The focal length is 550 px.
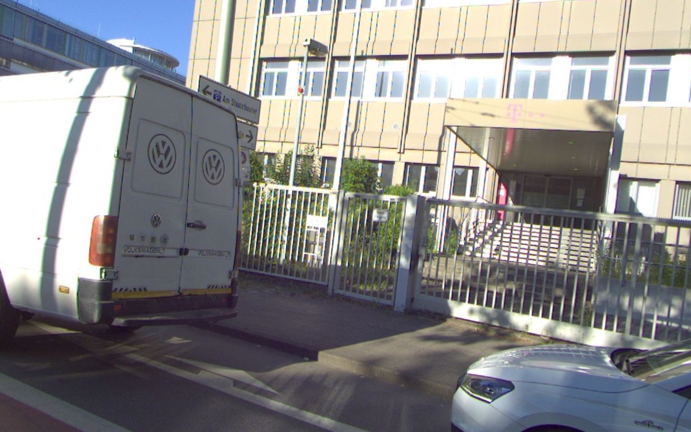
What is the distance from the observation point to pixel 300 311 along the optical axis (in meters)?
8.86

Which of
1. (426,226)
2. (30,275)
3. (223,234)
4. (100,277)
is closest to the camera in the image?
(100,277)

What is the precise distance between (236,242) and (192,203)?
793 millimetres

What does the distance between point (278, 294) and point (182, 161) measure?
538cm

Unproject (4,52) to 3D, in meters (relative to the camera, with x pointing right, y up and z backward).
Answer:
(-39.21, 18.02, -61.89)

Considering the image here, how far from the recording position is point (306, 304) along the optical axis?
9565 mm

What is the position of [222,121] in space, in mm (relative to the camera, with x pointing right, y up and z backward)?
(-1273, 935, -5640)

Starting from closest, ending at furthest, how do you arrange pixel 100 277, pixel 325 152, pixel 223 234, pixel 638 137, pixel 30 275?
pixel 100 277, pixel 30 275, pixel 223 234, pixel 638 137, pixel 325 152

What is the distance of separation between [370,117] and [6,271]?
2518cm

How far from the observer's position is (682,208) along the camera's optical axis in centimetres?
2689

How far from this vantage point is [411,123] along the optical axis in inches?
1105

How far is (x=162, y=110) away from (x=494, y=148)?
55.2 feet

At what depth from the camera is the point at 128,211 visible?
4.51 metres

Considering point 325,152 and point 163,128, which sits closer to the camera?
point 163,128

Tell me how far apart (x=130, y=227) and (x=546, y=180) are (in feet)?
78.5

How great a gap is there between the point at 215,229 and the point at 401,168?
23027 mm

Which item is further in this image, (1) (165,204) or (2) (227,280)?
(2) (227,280)

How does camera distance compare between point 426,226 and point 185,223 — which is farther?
point 426,226

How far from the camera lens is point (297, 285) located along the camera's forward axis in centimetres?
1084

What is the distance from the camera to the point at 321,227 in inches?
424

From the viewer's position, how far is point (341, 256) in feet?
34.4

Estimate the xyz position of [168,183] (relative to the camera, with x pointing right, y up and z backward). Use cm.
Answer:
(-161, 28, -493)

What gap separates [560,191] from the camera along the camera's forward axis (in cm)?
2551
